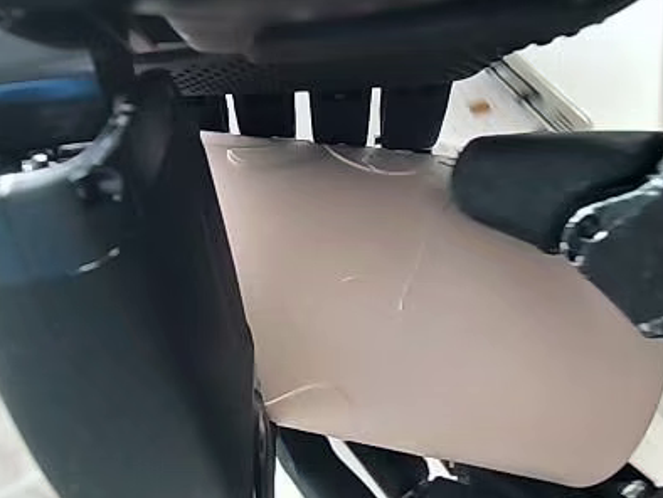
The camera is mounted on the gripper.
Query: Which would the camera see as farther away: the surface at (645, 212) or the surface at (507, 482)?
Result: the surface at (507, 482)
Query: From this vantage point, how far off is the surface at (312, 332)?
Result: 113 mm
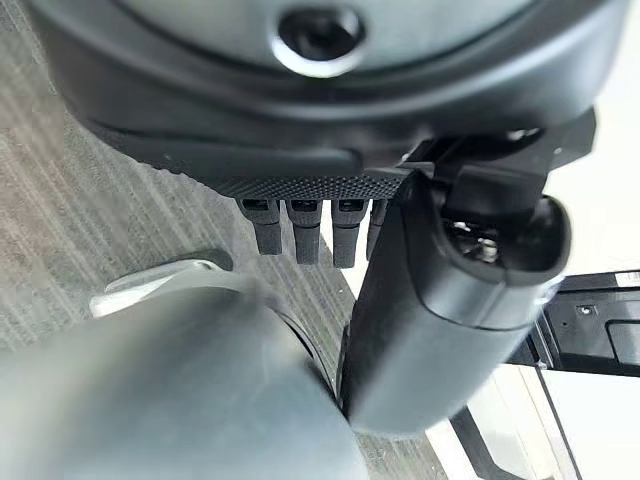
Query: Which would the camera see as farther away: the surface at (377, 147) or the surface at (288, 183)?
Result: the surface at (288, 183)
Query: From this vantage point, how far off is the surface at (586, 284)?
Result: 346 mm
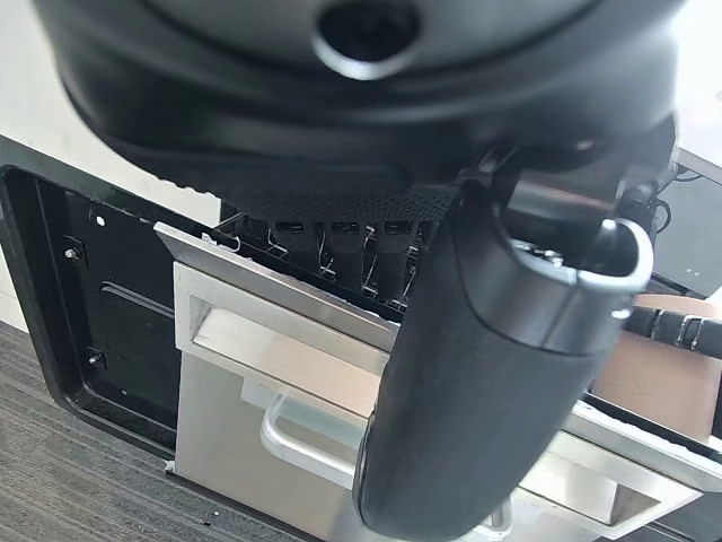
Query: Which would the camera see as farther away: the surface at (364, 217) or the surface at (117, 67)?
Result: the surface at (364, 217)
Query: From this vantage point, how far off is the surface at (426, 201)?
Result: 73 mm
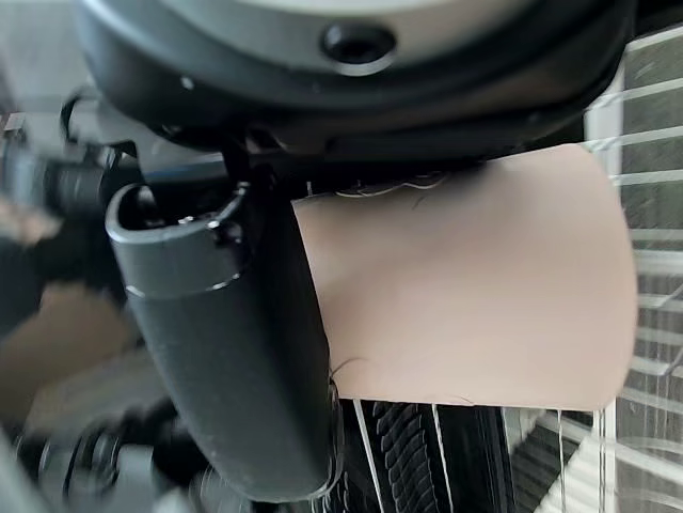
Query: Which would the camera see as farther away: the surface at (289, 52) or the surface at (280, 493)?
Result: the surface at (280, 493)
Query: From this vantage point, how far off is the surface at (480, 267)?
Result: 85 mm
